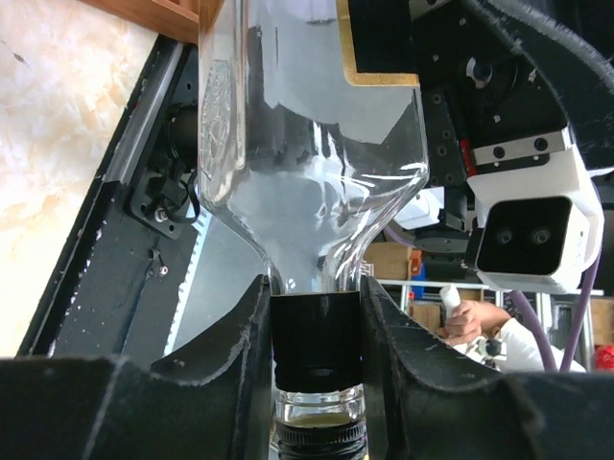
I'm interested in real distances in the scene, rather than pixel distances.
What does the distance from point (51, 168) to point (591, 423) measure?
1.130 ft

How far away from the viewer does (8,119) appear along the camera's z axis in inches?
10.72

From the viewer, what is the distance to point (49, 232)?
0.300 m

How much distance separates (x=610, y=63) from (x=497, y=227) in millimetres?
90

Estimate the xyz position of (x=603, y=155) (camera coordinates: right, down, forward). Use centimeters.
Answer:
(10.7, -2.7, 14.4)

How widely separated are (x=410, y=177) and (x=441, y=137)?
9.6 cm

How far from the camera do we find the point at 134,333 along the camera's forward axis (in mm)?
370

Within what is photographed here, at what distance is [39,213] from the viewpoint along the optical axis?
0.293 metres

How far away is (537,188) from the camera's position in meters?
0.194

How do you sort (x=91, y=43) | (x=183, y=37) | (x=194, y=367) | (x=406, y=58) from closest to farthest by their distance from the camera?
1. (x=194, y=367)
2. (x=406, y=58)
3. (x=91, y=43)
4. (x=183, y=37)

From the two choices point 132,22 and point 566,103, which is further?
point 132,22

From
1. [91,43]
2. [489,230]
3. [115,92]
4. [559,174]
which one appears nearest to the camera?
[559,174]

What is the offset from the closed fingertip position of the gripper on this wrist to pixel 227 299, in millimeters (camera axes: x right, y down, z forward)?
(-101, 66, 360)

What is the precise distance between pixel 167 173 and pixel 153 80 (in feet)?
0.286

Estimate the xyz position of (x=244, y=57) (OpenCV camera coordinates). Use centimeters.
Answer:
(-1.9, -5.1, 12.3)

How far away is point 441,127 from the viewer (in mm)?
206

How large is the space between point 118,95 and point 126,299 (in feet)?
0.575

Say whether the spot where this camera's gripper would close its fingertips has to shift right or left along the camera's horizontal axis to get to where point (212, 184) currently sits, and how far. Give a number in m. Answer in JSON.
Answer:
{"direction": "left", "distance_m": 0.034}

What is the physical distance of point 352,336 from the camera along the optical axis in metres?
0.120

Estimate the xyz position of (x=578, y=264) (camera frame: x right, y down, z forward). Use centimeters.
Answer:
(12.6, 1.6, 18.8)

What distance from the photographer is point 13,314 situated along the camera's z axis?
10.94 inches

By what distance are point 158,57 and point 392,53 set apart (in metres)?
0.338

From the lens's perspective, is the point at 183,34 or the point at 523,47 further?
the point at 183,34

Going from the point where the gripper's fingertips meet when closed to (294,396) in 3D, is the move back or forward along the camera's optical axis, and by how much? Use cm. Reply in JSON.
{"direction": "back", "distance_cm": 3.4}

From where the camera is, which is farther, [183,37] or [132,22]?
[183,37]

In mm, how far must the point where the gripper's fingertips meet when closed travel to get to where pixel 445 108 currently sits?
114

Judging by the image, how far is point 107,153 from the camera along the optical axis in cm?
34.7
